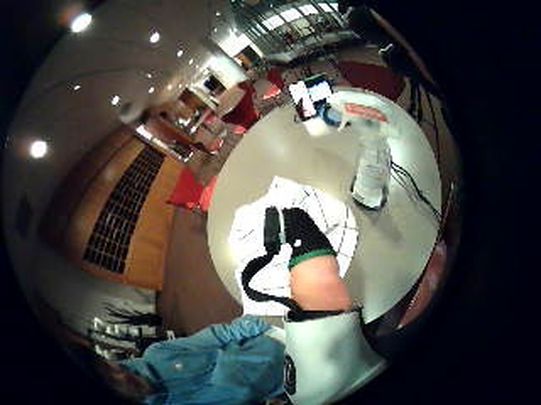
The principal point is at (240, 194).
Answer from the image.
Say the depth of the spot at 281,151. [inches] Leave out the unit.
19.2
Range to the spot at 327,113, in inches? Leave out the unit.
15.4
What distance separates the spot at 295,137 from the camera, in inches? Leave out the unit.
18.5
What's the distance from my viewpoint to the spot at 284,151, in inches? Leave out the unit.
18.6
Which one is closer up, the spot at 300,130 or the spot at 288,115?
spot at 300,130
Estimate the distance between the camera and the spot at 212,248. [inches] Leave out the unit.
19.0
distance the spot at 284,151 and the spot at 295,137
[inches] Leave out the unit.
2.9
